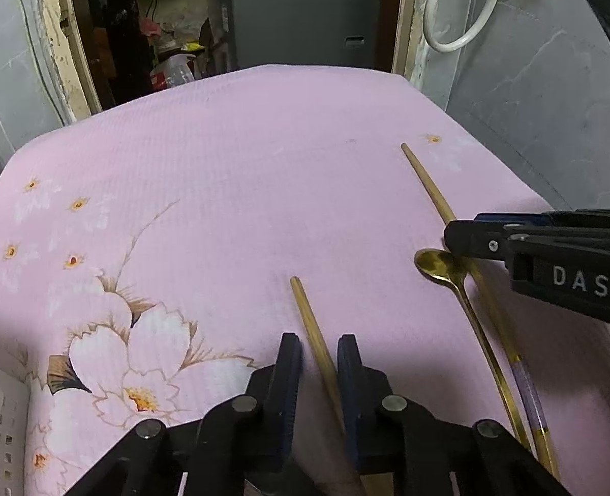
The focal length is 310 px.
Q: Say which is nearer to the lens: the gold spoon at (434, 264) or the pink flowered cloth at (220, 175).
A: The gold spoon is closer.
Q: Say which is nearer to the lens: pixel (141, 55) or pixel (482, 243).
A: Pixel (482, 243) is closer.
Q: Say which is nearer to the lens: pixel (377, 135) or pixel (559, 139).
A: Pixel (377, 135) is closer.
